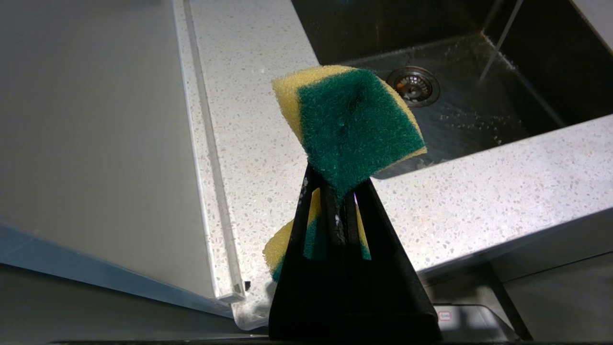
Pixel [485, 142] farther than pixel [404, 220] by?
A: 15 centimeters
B: 7 centimeters
C: 31 centimeters
D: 4 centimeters
C
How much extra distance from the camera does pixel [568, 35] have compared with pixel [426, 262]?
A: 38 centimeters
B: 24 centimeters
B
Tell me the distance between the camera and pixel [493, 97].
A: 94 centimeters
B: 66 centimeters
C: 33 centimeters
D: 47 centimeters
B
Work out how far pixel [563, 86] is from the camera's viewpoint.
A: 214 centimeters
B: 59 centimeters
C: 112 centimeters
D: 410 centimeters
B
What's the camera depth reading for pixel [279, 155]?
A: 36 centimeters
B: 22 centimeters
A
how far apart pixel [493, 97] and pixel [279, 155]
A: 122 centimeters
B: 82 centimeters
C: 37 centimeters
D: 55 centimeters
D
Next, the distance between pixel [568, 35] and pixel [404, 220].
A: 51 centimeters
B: 23 centimeters
A
